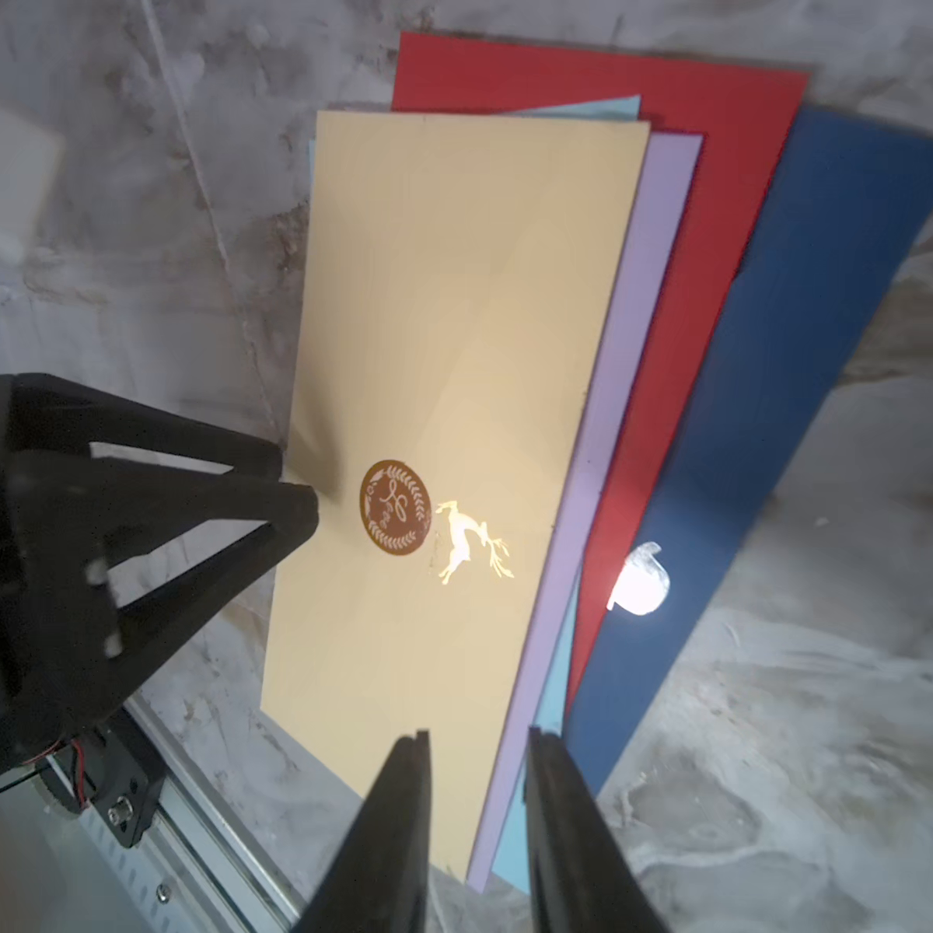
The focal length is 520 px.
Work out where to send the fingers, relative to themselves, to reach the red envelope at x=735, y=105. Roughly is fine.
Right 0.06 meters; up 0.10 meters; forward 0.08 meters.

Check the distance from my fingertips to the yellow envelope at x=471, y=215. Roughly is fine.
0.13 meters.

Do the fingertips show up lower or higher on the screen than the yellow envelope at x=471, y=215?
Lower.

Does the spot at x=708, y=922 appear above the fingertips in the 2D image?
No.

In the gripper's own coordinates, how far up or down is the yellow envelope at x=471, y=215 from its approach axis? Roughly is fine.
Up 0.08 meters.

